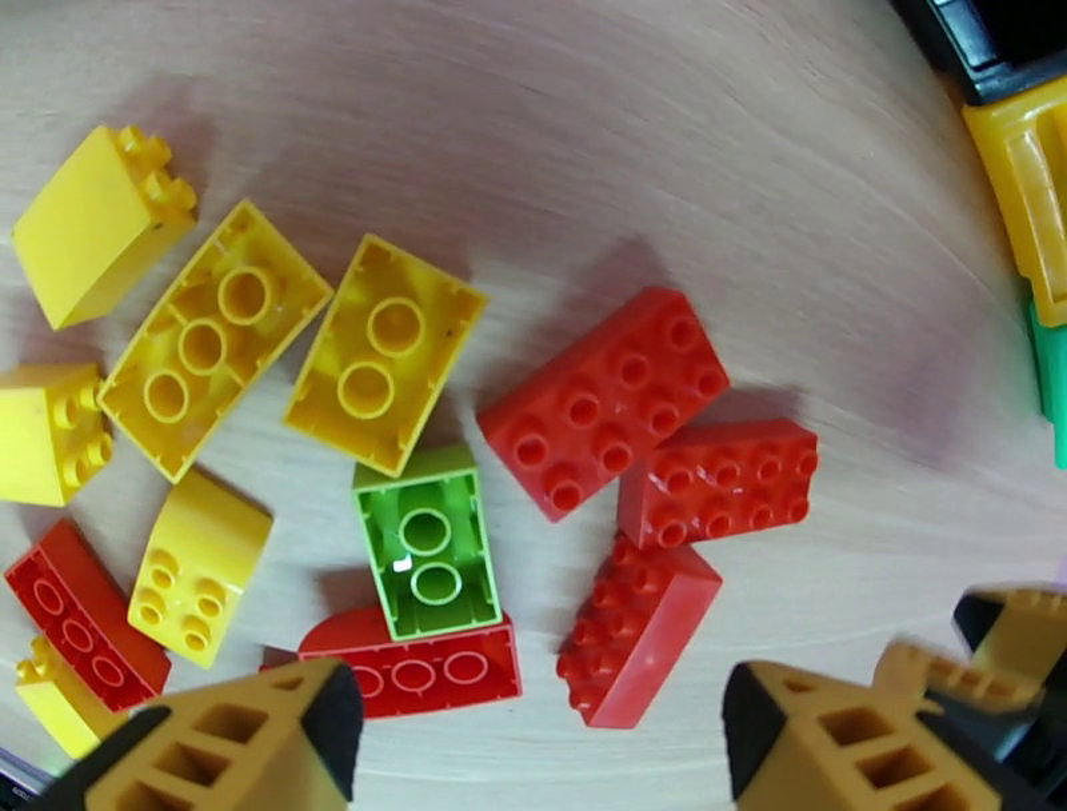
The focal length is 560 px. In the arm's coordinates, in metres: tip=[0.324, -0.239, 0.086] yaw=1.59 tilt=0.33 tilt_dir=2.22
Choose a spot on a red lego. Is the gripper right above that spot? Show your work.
Red lego: at (608, 398)
Going straight down, the gripper lands at: (487, 544)
Gap right in the picture ~ 0.033 m
Gap up in the picture ~ 0.036 m
Picture right, in the arm's axes = (cos(yaw), sin(yaw)) = (cos(1.59), sin(1.59)) = (-0.019, 1.000)
Picture up, in the arm's axes = (-sin(yaw), cos(yaw)) = (-1.000, -0.019)
Move = gap right * picture right + gap up * picture up = 0.033 * (-0.019, 1.000) + 0.036 * (-1.000, -0.019) = (-0.037, 0.032) m
Target = tip + move = (0.324, -0.239) + (-0.037, 0.032) = (0.287, -0.207) m
Length of the move = sqrt((-0.037)**2 + 0.032**2) = 0.049 m
Lined up (within 0.02 m)? 0.049 >= 0.02, so no
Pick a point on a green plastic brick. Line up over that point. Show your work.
Green plastic brick: at (424, 522)
Going straight down, the gripper lands at: (487, 544)
Gap right in the picture ~ -0.015 m
Gap up in the picture ~ 0.004 m
Picture right, in the arm's axes = (cos(yaw), sin(yaw)) = (cos(1.59), sin(1.59)) = (-0.019, 1.000)
Picture up, in the arm's axes = (-sin(yaw), cos(yaw)) = (-1.000, -0.019)
Move = gap right * picture right + gap up * picture up = -0.015 * (-0.019, 1.000) + 0.004 * (-1.000, -0.019) = (-0.004, -0.015) m
Target = tip + move = (0.324, -0.239) + (-0.004, -0.015) = (0.320, -0.254) m
Length of the move = sqrt((-0.004)**2 + (-0.015)**2) = 0.016 m
Lined up before the move (within 0.02 m)? 0.016 < 0.02, so yes
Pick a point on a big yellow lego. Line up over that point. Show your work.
Big yellow lego: at (108, 212)
Going straight down, the gripper lands at: (487, 544)
Gap right in the picture ~ -0.087 m
Gap up in the picture ~ 0.090 m
Picture right, in the arm's axes = (cos(yaw), sin(yaw)) = (cos(1.59), sin(1.59)) = (-0.019, 1.000)
Picture up, in the arm's axes = (-sin(yaw), cos(yaw)) = (-1.000, -0.019)
Move = gap right * picture right + gap up * picture up = -0.087 * (-0.019, 1.000) + 0.090 * (-1.000, -0.019) = (-0.088, -0.089) m
Target = tip + move = (0.324, -0.239) + (-0.088, -0.089) = (0.236, -0.328) m
Length of the move = sqrt((-0.088)**2 + (-0.089)**2) = 0.125 m
Lined up before the move (within 0.02 m)? 0.125 >= 0.02, so no
